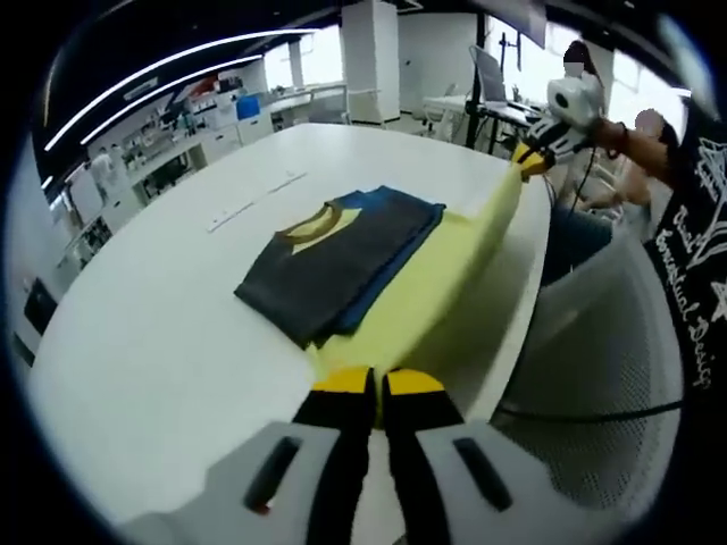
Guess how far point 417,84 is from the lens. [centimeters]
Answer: about 372.0 centimeters
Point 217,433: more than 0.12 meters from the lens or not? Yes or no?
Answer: yes
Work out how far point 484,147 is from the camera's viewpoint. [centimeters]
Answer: about 237.0 centimeters
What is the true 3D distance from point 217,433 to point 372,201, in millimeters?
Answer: about 446 millimeters
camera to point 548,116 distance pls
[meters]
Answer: about 0.241 meters
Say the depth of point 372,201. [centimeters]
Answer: about 44.6 centimeters
